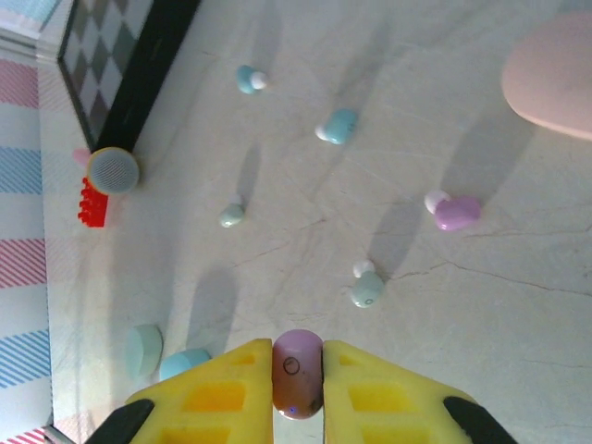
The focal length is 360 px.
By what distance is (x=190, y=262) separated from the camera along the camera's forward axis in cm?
34.6

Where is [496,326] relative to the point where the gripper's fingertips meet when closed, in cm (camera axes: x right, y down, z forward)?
(9.7, 1.5, 8.2)

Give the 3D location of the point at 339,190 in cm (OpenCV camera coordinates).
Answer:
(3.1, -2.1, 23.3)

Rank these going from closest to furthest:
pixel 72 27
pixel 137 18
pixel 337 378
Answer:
pixel 337 378
pixel 137 18
pixel 72 27

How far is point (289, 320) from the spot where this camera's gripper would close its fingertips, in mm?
174

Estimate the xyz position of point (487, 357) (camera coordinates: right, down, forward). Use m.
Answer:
(0.096, 0.066, 0.177)

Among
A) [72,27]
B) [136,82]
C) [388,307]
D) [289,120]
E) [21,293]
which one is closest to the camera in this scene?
[388,307]

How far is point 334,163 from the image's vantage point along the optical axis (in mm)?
236

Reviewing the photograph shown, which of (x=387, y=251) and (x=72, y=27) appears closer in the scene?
(x=387, y=251)

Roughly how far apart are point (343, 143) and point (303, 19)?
0.097 meters

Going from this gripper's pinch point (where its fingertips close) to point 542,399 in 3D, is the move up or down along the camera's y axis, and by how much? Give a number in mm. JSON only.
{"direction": "down", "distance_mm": 44}

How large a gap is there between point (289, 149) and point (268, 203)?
0.044 m

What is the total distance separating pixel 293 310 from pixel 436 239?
11.5 cm

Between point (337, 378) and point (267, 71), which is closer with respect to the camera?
point (337, 378)

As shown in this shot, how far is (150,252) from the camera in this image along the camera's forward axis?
39.7 cm

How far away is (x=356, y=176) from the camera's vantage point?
225 millimetres

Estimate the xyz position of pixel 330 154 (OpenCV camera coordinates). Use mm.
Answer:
(25, -45, 238)

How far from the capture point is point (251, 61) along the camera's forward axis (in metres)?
0.287

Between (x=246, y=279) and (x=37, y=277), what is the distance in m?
0.601

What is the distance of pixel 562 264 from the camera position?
157 mm

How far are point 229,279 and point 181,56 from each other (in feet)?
0.730

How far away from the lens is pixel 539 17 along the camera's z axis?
162mm

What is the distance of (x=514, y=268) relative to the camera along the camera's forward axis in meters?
0.169

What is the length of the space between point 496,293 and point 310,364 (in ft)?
0.427

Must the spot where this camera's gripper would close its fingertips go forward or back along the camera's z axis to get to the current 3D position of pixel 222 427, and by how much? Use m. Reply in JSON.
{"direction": "back", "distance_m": 0.036}

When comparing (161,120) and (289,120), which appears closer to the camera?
(289,120)

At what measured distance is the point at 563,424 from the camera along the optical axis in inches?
6.19
